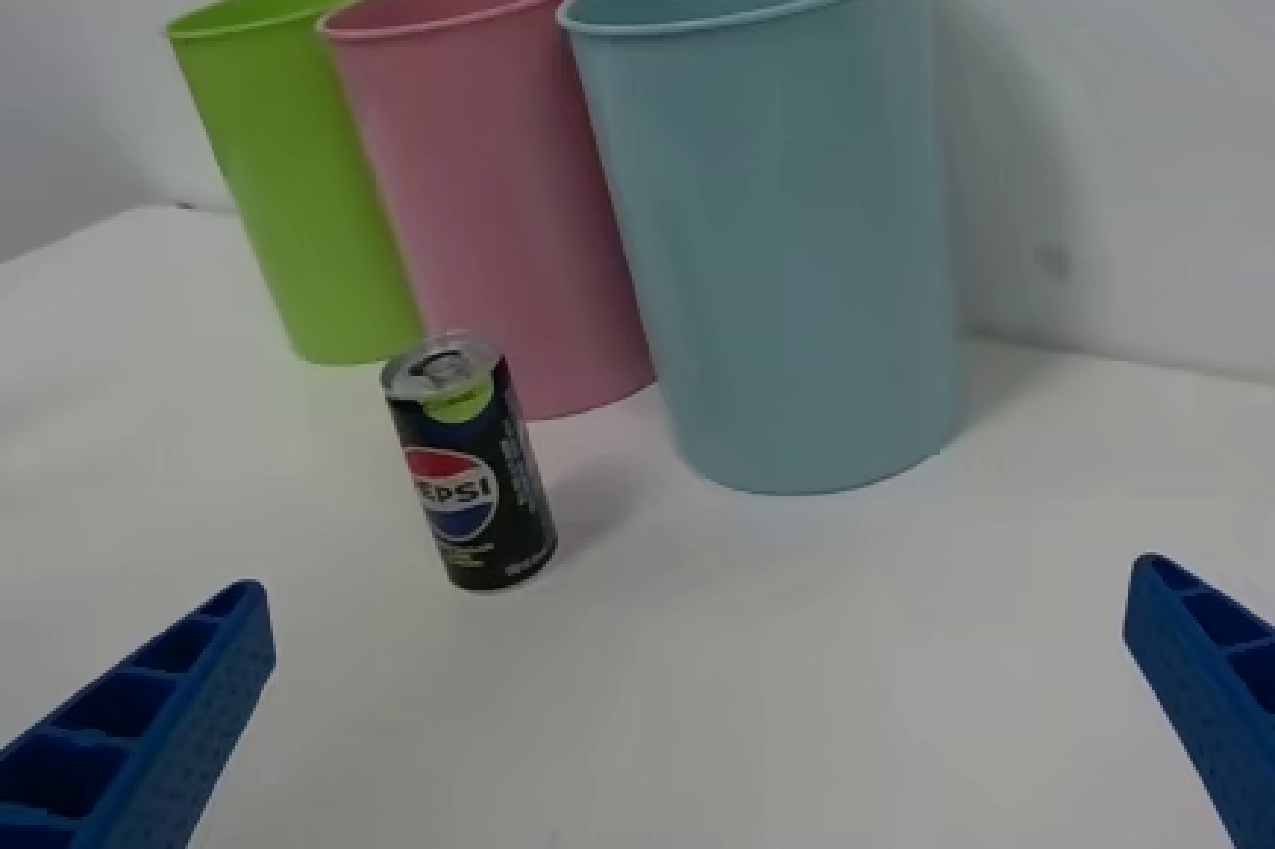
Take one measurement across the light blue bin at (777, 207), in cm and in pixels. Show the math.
Actual span: about 14.4 cm
Edges: (624, 246), (946, 192)
Span in the image = sqrt((946 - 624)^2 + (246 - 192)^2) = 326 px
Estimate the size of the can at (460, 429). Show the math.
Actual span: about 11.4 cm
Edges: (430, 338), (513, 586)
Span in the image = sqrt((513 - 430)^2 + (586 - 338)^2) = 262 px
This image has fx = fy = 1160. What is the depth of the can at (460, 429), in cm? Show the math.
Depth = focal length * actual span / span in the image = 1160 * 11.4 / 262 = 50.5 cm
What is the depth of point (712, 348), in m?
0.509
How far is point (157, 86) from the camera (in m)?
1.036
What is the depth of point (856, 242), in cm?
47.7
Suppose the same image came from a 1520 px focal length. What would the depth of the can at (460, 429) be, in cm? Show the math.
Depth = focal length * actual span / span in the image = 1520 * 11.4 / 262 = 66.1 cm
